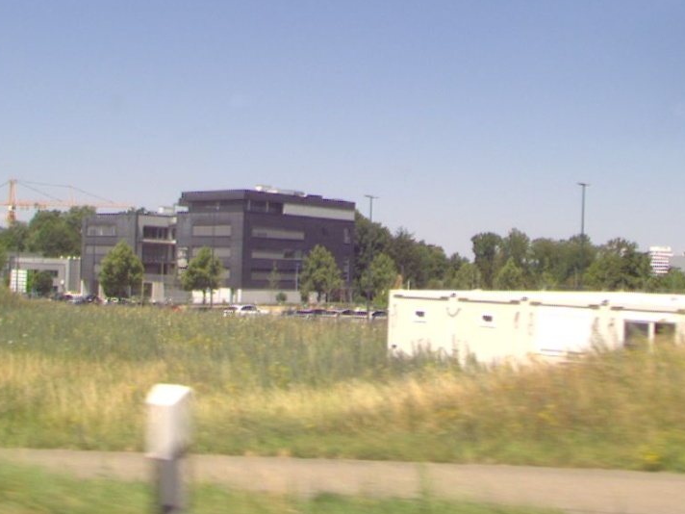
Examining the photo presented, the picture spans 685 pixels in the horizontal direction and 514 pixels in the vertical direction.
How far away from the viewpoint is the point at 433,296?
118 ft

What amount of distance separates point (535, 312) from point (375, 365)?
6.24m

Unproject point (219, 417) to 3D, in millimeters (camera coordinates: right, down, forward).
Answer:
(-2429, 3027, 18562)

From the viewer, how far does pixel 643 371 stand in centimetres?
1608

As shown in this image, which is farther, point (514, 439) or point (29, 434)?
point (29, 434)

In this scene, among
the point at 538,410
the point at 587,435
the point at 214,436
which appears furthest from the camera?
the point at 214,436

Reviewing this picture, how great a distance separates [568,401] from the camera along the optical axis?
14744 millimetres

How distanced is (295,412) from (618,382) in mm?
5765

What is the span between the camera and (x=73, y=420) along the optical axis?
19046mm

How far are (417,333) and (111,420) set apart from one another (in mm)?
19688

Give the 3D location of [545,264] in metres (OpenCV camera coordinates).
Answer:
(16.59, 0.57, 77.49)

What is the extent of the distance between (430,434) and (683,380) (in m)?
3.84

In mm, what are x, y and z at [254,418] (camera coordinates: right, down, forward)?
(-1588, 2783, 16933)

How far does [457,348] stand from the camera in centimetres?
3514

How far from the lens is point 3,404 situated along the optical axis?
820 inches

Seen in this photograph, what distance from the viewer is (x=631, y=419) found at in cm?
1329

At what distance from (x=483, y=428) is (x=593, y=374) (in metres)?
2.21

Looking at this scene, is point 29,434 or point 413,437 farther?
point 29,434

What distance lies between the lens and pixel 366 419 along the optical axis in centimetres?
1529

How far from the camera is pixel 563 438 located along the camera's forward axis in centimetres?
1351

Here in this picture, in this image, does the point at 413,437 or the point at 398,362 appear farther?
the point at 398,362

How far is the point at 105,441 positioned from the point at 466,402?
20.5 feet

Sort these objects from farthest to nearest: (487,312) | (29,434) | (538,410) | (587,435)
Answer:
(487,312) → (29,434) → (538,410) → (587,435)
